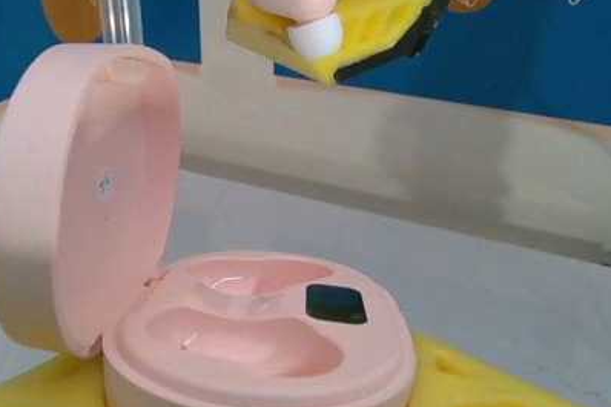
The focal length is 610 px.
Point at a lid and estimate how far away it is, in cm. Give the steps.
Location: (86, 157)
Edges: (54, 350), (105, 44)
Size in the image = √((105 − 54)² + (350 − 44)²) = 310 px
Real size ≈ 3.6 cm
Depth = focal length × real size ÷ size in the image = 610 × 3.6 ÷ 310 = 7.1 cm
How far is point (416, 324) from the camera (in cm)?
54.1
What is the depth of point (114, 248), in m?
0.085
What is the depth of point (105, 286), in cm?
8.0
